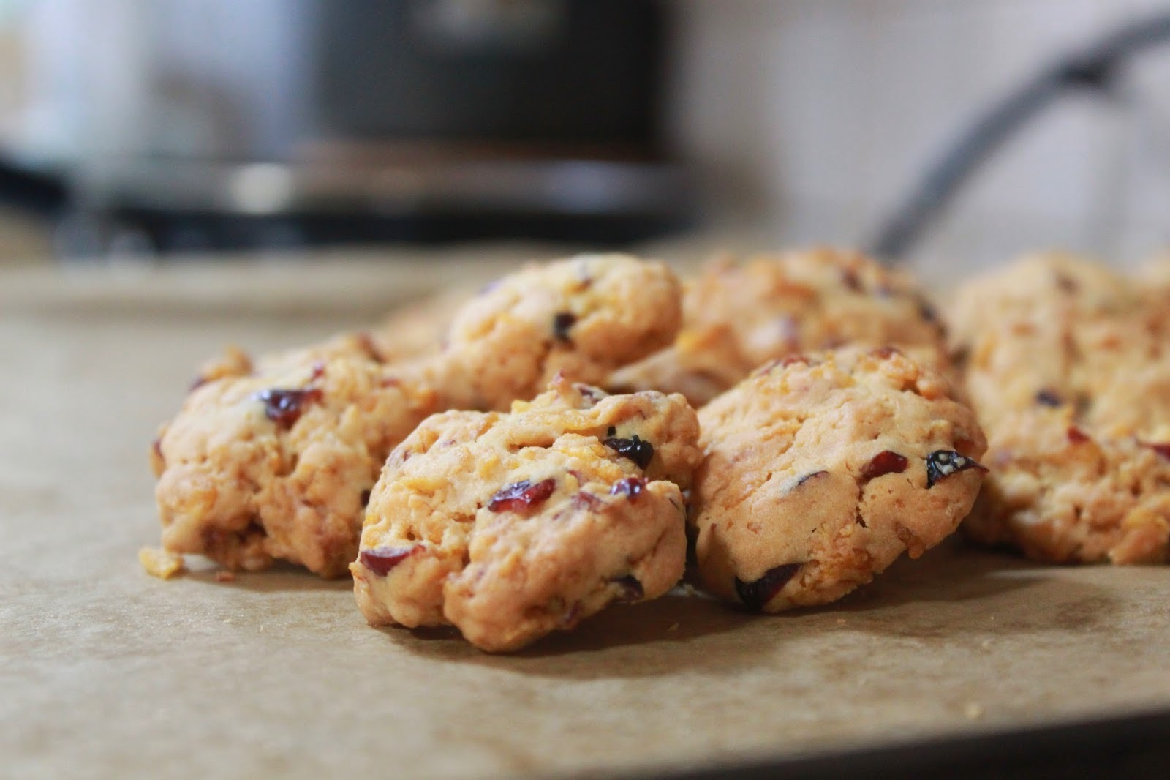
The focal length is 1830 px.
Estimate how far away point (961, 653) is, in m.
0.281
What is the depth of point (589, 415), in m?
0.301
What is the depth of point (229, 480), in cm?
32.1
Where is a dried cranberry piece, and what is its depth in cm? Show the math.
Position in the image: (522, 495)
Opposite edges: (488, 505), (556, 486)
Size in pixels = sqrt((556 - 488)^2 + (505 - 486)^2) = 71 px
Physical size: about 1.1 cm
Depth = focal length * physical size / size in pixels = 1830 * 1.1 / 71 = 28.4 cm
